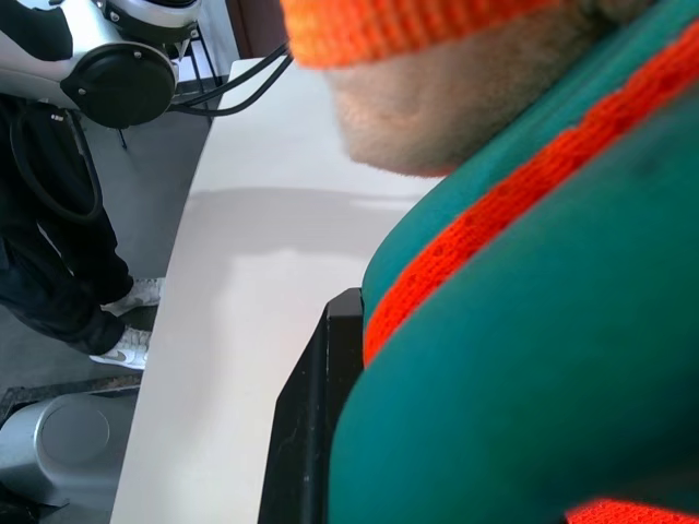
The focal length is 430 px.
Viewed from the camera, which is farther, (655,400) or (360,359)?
(360,359)

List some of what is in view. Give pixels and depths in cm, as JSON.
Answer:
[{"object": "teal strap", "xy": [523, 360], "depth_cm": 4.8}]

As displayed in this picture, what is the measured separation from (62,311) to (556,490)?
41.66 inches

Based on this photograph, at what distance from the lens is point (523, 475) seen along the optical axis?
49 mm

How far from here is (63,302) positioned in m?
0.896

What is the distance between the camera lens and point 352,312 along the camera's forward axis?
0.080 m

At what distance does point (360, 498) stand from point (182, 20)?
0.988 feet

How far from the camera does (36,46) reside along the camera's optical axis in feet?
0.853

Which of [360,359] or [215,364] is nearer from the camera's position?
[360,359]

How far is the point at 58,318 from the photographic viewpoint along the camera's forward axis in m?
0.907

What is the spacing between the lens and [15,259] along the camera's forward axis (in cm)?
80.5

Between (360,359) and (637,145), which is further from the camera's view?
(360,359)

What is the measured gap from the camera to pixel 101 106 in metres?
0.290

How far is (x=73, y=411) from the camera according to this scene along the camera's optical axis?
1.189ft

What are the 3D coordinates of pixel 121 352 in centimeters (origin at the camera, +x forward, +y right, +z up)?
(104.5, -54.2, -22.1)

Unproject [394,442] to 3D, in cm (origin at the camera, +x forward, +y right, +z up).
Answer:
(5.5, 0.7, -2.3)

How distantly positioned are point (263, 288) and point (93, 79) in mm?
181
